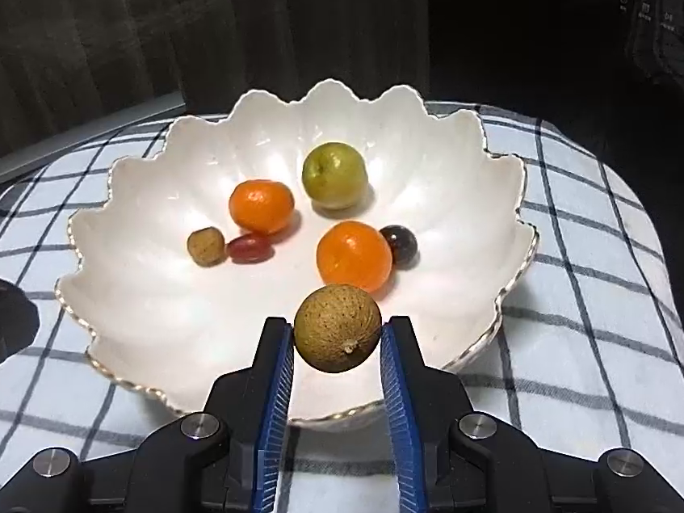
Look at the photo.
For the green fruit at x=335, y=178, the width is 1.8 inches.
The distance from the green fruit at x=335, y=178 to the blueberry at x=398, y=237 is 2.5 inches.
